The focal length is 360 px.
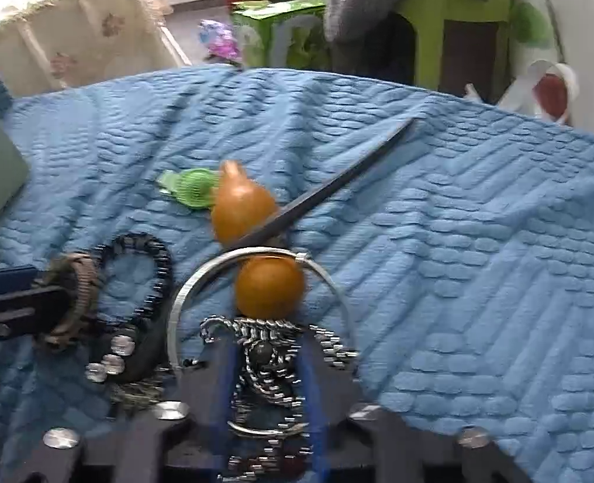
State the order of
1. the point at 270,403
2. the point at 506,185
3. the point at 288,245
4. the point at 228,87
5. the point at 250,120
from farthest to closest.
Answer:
the point at 228,87 → the point at 250,120 → the point at 506,185 → the point at 288,245 → the point at 270,403

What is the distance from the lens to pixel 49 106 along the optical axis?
0.321 metres

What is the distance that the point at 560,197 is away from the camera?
165 millimetres

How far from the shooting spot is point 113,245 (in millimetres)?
159

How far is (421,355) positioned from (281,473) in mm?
66

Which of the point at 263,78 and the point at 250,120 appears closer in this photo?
the point at 250,120

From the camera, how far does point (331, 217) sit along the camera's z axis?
0.543 feet

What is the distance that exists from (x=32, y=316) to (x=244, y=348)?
8.3cm

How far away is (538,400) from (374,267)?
0.092m

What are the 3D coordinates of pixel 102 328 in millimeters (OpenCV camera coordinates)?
(-80, 36, 131)

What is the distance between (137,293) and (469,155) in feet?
0.638

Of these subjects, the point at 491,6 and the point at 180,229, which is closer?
the point at 180,229

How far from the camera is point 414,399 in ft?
0.380

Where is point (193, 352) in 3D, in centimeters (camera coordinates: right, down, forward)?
(-3.9, 4.3, 12.8)

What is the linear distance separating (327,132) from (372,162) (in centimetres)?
4.1

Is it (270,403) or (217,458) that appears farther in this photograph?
(270,403)

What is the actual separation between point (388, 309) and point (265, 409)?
6.1 cm

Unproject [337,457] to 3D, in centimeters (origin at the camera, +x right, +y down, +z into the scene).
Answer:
(1.0, 4.6, 6.7)

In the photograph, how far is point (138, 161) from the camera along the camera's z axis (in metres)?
0.197

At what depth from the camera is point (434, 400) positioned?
114 mm

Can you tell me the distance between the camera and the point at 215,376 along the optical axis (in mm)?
92

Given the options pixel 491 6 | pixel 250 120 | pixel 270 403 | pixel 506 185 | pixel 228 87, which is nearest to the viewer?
pixel 270 403

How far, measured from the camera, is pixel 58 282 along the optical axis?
12.4 cm
